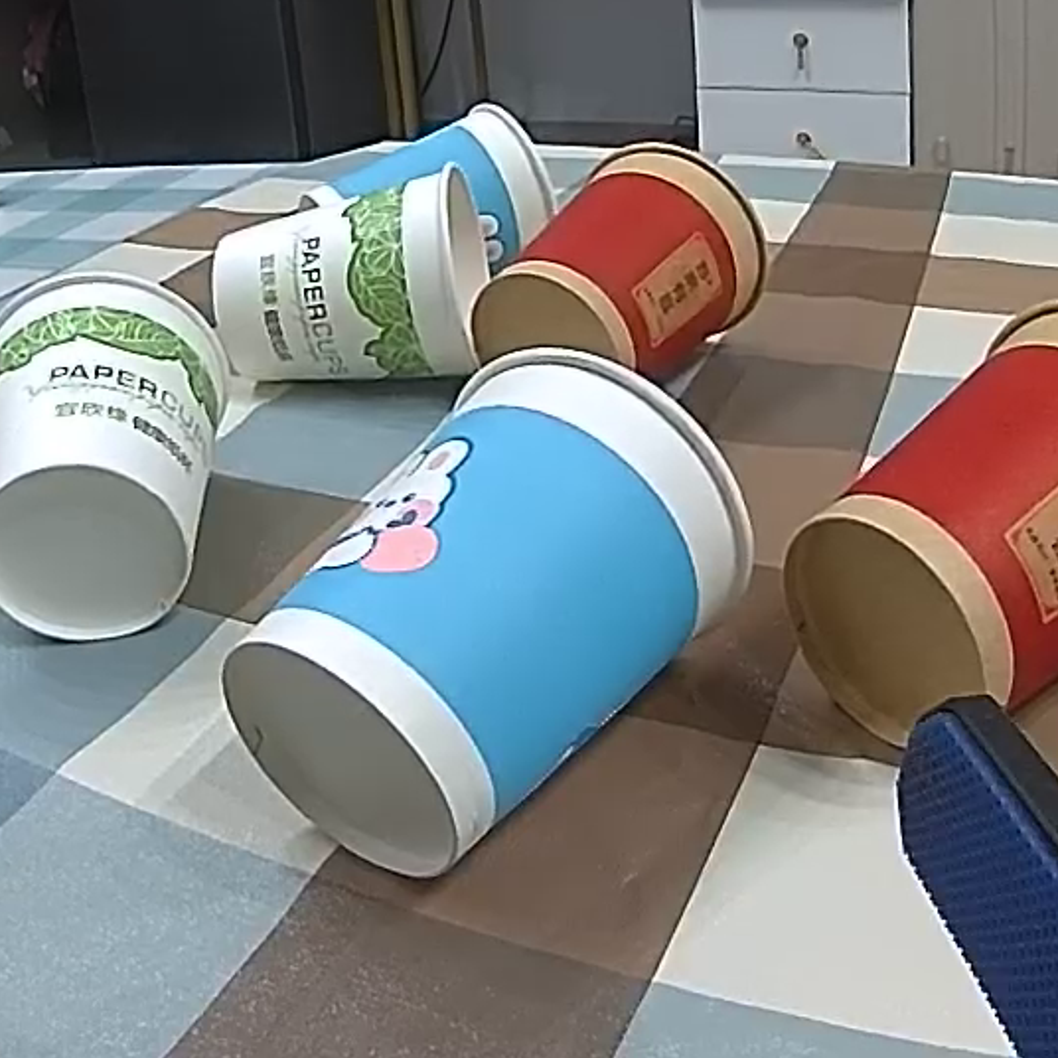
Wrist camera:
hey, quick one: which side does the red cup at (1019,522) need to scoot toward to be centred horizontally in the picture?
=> Left.
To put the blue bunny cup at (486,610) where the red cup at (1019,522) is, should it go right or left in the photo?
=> Right.
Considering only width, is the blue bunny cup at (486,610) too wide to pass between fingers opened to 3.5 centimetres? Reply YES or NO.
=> YES.
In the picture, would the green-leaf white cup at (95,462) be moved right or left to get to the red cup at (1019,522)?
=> Right.
